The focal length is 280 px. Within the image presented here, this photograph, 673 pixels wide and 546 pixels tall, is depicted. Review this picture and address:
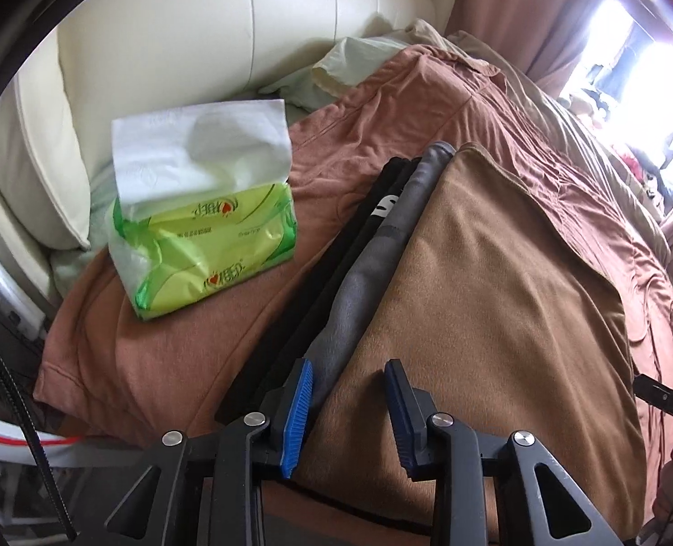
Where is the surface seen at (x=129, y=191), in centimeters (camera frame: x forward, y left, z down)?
(12.4, 11.9, -5.0)

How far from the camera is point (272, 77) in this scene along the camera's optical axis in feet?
1.172

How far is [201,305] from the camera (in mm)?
175

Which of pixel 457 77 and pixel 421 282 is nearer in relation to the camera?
pixel 421 282

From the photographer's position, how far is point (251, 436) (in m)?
0.067

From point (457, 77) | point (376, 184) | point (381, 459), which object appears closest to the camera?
point (381, 459)

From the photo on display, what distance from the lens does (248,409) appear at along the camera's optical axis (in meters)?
0.123

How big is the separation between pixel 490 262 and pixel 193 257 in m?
0.196

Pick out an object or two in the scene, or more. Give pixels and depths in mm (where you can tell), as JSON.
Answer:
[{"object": "black garment", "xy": [325, 275], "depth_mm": 183}, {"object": "folded tan fleece garment", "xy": [502, 297], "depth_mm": 152}, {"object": "cream padded headboard", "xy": [163, 49]}, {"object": "grey garment", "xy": [380, 261], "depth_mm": 165}]

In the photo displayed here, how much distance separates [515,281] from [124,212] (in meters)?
0.252

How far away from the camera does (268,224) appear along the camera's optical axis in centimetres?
17.6

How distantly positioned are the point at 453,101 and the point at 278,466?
49.4cm

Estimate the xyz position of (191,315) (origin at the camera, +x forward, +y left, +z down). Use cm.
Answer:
(16.9, 9.8, 2.7)

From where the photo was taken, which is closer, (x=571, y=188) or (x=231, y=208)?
(x=231, y=208)

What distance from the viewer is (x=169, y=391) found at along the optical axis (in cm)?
13.8

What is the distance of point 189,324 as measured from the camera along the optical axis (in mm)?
165

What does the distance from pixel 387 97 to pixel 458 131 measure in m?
0.119

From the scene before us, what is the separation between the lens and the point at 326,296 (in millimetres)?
162
